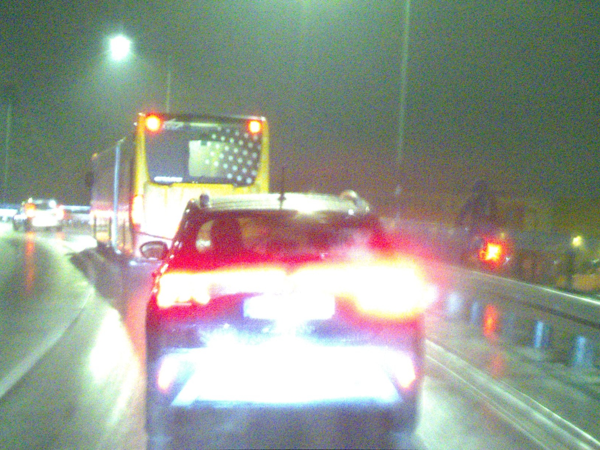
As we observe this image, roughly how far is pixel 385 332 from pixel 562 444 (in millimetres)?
1549

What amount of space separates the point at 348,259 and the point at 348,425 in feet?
2.96

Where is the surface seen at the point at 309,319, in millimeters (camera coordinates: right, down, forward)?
(54, 513, 7034)

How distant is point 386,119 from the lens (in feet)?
22.9

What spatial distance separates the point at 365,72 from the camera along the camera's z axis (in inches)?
279

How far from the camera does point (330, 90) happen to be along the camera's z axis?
7.10m

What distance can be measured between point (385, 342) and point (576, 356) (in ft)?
14.7

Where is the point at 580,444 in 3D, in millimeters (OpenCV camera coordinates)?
(1725, 1341, 7888)

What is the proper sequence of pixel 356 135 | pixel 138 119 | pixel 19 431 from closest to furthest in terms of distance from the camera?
pixel 356 135, pixel 19 431, pixel 138 119

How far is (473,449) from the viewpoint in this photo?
7.14 meters

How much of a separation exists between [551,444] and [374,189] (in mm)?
2074

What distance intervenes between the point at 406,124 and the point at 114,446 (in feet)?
8.49

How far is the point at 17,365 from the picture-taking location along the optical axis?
11.6 meters

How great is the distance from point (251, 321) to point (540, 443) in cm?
223

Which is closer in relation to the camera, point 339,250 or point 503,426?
point 339,250

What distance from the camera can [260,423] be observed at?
698 centimetres

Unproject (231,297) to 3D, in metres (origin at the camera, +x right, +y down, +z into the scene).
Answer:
(-0.38, 0.39, 7.04)

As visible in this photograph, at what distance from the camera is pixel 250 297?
7.03 metres

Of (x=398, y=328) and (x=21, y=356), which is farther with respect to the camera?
(x=21, y=356)

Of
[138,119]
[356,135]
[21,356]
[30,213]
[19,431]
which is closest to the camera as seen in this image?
[356,135]

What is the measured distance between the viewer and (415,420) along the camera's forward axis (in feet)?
23.1

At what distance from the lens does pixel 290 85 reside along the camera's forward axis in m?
7.07
